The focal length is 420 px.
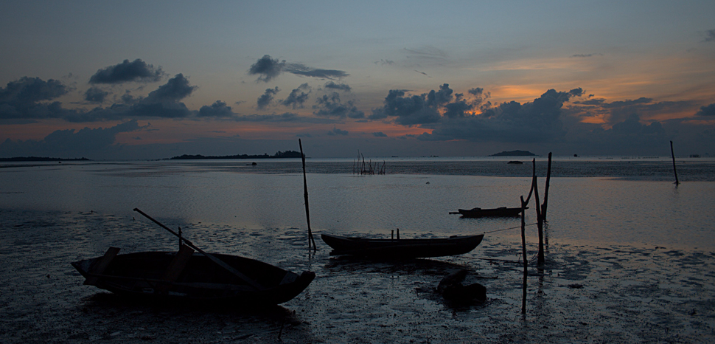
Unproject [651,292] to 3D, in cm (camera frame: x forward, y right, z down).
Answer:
(888, 621, 254)

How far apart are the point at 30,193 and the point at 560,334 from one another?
3980 cm

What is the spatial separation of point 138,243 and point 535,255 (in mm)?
13011

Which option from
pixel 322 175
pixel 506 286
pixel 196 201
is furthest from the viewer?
pixel 322 175

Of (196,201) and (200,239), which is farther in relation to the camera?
(196,201)

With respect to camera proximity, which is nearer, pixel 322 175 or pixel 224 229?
pixel 224 229

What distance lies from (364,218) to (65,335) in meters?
15.2

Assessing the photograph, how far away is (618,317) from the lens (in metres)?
7.61

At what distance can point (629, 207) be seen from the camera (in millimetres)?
23391

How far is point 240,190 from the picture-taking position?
124 ft

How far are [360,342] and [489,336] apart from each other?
2.12 metres

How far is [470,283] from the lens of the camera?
9.80 m

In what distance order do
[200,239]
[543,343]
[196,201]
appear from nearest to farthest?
1. [543,343]
2. [200,239]
3. [196,201]

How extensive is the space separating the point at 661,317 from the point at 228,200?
85.6 feet

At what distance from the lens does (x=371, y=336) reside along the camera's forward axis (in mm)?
6898

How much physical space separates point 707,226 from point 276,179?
45.5 metres

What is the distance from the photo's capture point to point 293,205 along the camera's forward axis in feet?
86.2

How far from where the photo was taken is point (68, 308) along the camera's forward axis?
27.0ft

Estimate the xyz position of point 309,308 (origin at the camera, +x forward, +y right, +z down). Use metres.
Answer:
(8.28, -0.94, 2.68)

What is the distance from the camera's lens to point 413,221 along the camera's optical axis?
65.9 feet

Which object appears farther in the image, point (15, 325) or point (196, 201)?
point (196, 201)

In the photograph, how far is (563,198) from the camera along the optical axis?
29281 millimetres

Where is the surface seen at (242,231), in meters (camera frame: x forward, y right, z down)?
(17.23, -4.72, 2.43)
